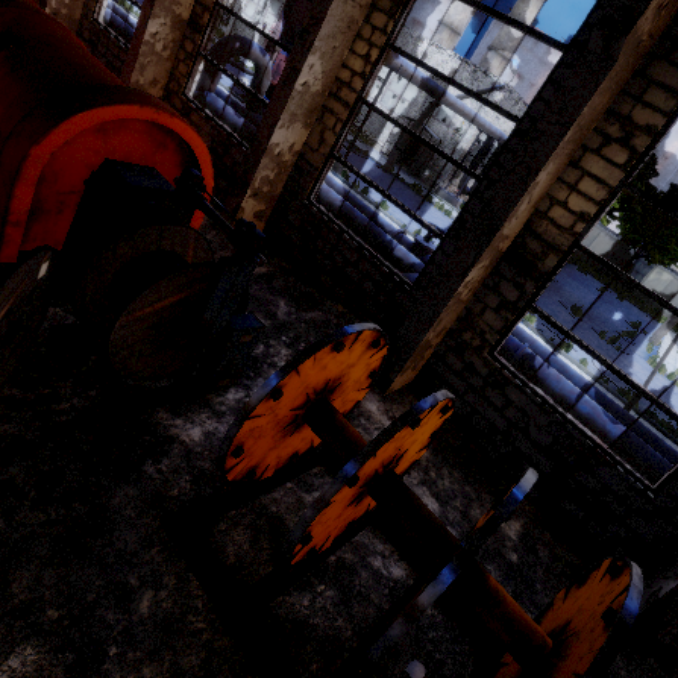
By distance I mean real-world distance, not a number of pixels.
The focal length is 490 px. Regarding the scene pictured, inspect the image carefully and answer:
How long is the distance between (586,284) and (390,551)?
3301 centimetres

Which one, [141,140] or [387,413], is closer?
[141,140]

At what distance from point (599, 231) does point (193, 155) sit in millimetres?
44784

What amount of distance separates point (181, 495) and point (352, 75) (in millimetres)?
7198

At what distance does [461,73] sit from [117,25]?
844 inches

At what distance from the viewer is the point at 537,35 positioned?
637cm

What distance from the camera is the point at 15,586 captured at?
3.61 metres

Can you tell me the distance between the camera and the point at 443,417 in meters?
4.58

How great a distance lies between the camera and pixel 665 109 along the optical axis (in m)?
5.58

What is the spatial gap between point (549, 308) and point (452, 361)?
1515 cm

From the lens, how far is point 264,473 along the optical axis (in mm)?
4965

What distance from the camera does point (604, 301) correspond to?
3089cm

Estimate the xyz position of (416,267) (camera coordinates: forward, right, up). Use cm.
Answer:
(1148, 188, 173)

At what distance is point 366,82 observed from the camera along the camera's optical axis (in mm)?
8110

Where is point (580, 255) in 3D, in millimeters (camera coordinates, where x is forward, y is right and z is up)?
(43625, 22735, 7856)

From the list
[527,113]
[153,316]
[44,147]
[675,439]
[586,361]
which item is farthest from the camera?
[586,361]

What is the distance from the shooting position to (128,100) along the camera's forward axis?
553 centimetres

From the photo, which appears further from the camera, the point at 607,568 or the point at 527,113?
the point at 527,113

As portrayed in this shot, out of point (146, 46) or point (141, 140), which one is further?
point (146, 46)

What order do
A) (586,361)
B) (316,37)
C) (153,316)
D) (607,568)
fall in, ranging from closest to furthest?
1. (607,568)
2. (153,316)
3. (316,37)
4. (586,361)

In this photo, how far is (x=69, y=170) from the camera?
19.3 ft

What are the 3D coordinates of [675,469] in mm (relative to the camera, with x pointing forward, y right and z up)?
(6061, 4357, -1682)

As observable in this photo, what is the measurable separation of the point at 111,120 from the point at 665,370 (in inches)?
933
